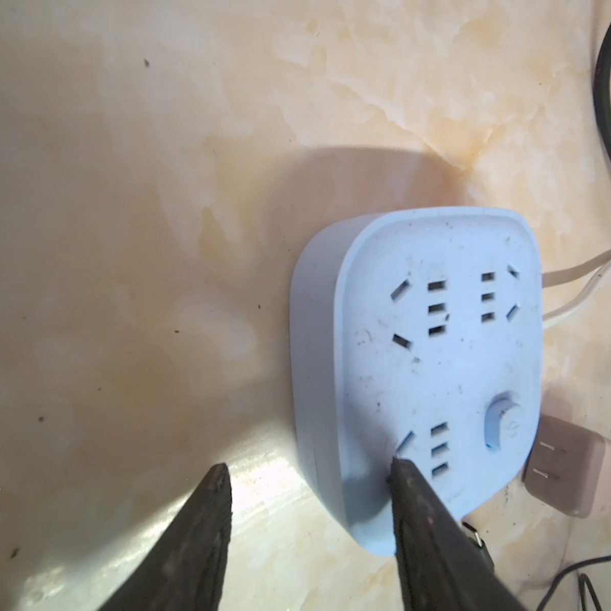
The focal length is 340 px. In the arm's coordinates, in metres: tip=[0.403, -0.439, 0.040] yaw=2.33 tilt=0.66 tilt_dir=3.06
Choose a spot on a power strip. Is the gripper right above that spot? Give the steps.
Power strip: pixel (433, 370)
Going straight down, the gripper lands at: (272, 453)
Gap right in the image ≈ 0.040 m
Gap up in the image ≈ 0.027 m
Image right, in the arm's axes = (cos(yaw), sin(yaw)) = (cos(2.33), sin(2.33)) = (-0.688, 0.725)
Image up, in the arm's axes = (-sin(yaw), cos(yaw)) = (-0.725, -0.688)
Move = gap right * image right + gap up * image up = 0.040 * (-0.688, 0.725) + 0.027 * (-0.725, -0.688) = (-0.047, 0.010) m
Goal = tip + move = (0.403, -0.439) + (-0.047, 0.010) = (0.356, -0.429) m
Distance to move = sqrt((-0.047)^2 + 0.010^2) = 0.048 m
Lined up (within 0.02 m)? 0.048 >= 0.02, so no
